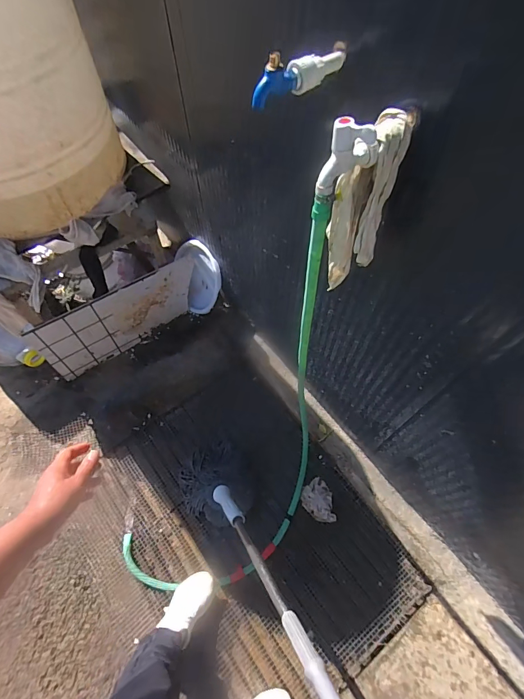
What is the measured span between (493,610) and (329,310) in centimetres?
112.1

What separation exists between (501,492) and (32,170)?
1.505m

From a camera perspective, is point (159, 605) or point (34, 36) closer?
point (34, 36)

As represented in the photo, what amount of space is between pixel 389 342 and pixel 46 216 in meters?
1.093

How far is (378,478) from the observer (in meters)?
1.354

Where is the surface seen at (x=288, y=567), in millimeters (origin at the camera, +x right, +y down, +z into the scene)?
(90, 731, 1226)

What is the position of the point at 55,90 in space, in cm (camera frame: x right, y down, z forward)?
(-55.3, -69.3, 97.8)

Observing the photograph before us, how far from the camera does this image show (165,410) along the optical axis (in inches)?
60.17

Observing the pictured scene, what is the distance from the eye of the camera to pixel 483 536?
0.992 m

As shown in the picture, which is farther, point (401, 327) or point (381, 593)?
point (381, 593)

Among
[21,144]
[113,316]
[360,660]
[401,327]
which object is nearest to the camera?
[401,327]

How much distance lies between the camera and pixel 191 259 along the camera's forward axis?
1.490 metres

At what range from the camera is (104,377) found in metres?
1.595

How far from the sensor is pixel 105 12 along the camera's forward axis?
4.030 ft

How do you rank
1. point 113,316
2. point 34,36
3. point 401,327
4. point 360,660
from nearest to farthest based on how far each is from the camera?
point 401,327 → point 34,36 → point 360,660 → point 113,316

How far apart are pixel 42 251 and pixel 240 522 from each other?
1.818 m

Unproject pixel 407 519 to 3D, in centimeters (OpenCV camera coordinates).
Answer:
(51.6, 60.3, 129.6)

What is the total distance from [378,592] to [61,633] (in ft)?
3.280

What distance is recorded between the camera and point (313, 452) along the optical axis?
4.672ft

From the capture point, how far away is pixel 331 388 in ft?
4.151

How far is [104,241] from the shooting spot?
3.893 feet

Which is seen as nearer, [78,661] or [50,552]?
[78,661]

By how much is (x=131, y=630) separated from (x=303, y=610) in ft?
1.760
